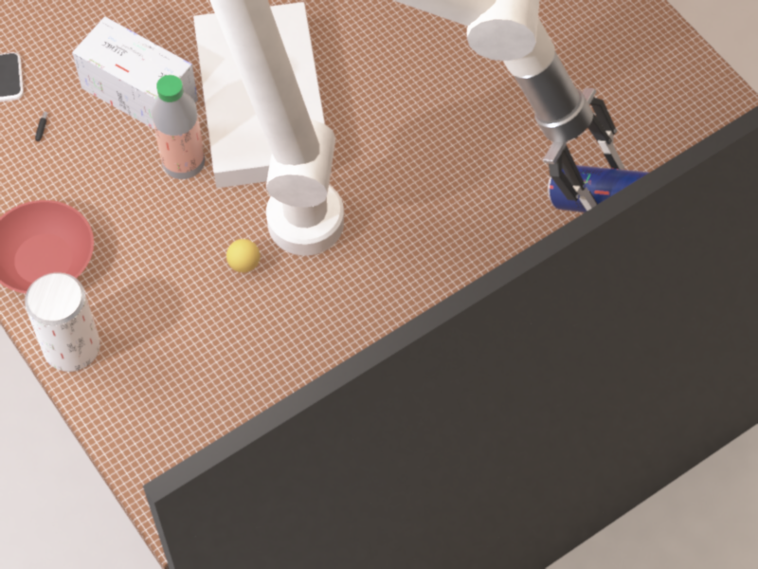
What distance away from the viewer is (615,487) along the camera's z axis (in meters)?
2.47

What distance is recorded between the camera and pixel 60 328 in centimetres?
192.0

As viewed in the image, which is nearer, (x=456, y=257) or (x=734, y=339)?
(x=456, y=257)

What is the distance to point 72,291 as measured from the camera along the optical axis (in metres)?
1.93

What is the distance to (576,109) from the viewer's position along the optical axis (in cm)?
186.6

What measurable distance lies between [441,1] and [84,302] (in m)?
0.53

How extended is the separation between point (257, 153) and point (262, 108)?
260mm

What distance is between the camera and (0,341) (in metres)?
2.77

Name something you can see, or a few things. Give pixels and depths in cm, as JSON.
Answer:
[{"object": "bowl", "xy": [43, 243], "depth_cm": 209.4}, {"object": "box", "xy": [128, 69], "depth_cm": 212.8}]

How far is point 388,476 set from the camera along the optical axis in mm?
1872

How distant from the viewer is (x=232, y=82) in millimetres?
2167

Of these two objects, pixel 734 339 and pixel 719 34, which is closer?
pixel 734 339

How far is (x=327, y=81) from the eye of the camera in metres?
2.21

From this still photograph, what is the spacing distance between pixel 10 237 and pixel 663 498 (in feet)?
3.58

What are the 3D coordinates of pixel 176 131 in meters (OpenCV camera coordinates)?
(-0.237, -0.179, 2.051)

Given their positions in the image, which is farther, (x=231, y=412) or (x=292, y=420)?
(x=231, y=412)

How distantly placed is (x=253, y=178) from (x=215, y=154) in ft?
0.18

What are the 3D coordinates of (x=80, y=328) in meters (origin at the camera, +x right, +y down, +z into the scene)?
(-0.331, 0.049, 1.943)
